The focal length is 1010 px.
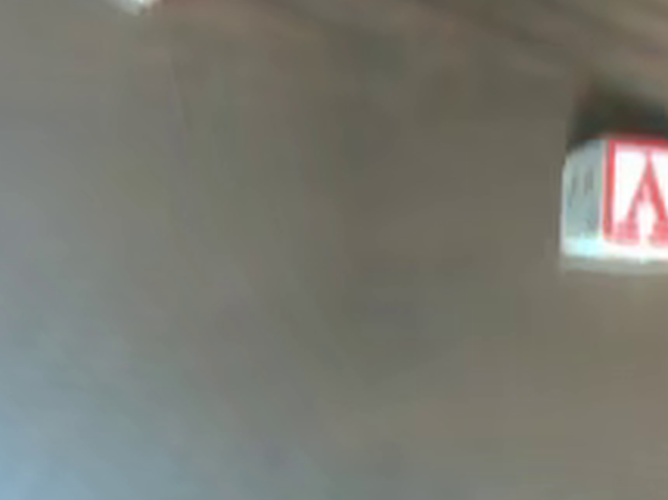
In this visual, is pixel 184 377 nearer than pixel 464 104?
Yes

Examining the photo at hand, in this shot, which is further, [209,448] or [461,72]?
[461,72]

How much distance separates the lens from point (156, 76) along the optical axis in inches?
11.10

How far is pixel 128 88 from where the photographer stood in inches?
11.04

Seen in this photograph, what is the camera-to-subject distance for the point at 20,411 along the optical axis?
0.885ft

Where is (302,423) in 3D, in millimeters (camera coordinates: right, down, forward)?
(-7, 46, 282)

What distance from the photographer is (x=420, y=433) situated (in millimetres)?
287

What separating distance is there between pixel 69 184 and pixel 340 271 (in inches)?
2.82

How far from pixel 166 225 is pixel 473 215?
84 mm

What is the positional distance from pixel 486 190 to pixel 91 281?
4.28 inches

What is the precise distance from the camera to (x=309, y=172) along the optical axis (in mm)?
287

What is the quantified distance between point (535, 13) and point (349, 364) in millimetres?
120

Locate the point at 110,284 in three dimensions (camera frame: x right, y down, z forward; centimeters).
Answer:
(-5.4, 0.8, 27.6)

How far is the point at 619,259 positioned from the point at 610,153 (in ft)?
0.147

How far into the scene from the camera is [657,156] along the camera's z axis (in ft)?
0.901

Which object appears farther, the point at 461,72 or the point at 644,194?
the point at 461,72

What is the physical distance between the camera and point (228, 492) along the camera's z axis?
0.277 metres

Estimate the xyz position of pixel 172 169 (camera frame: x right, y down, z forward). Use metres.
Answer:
(-0.040, -0.021, 0.281)

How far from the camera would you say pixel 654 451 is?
0.984 ft

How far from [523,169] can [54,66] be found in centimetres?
12.9

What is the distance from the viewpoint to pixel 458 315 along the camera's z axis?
292 mm
